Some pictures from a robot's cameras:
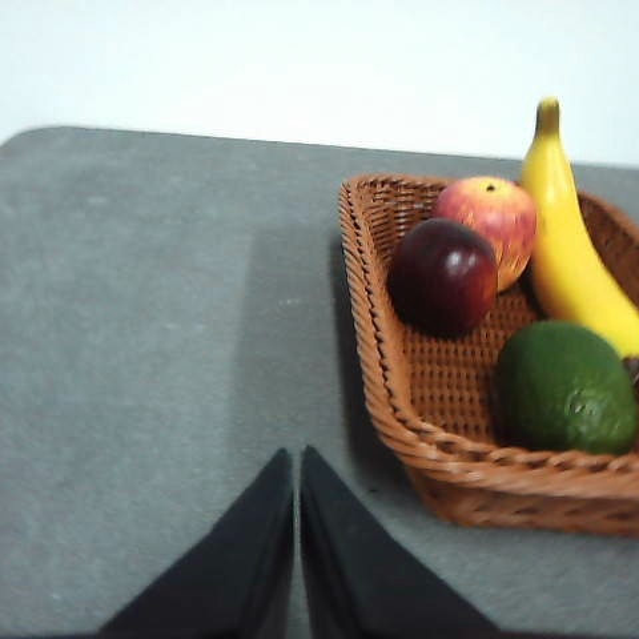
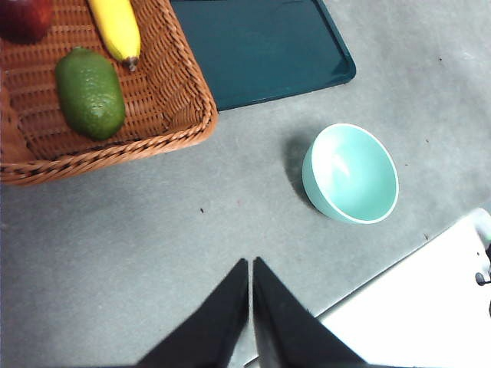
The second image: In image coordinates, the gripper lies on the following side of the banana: right.
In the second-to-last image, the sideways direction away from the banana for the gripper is left.
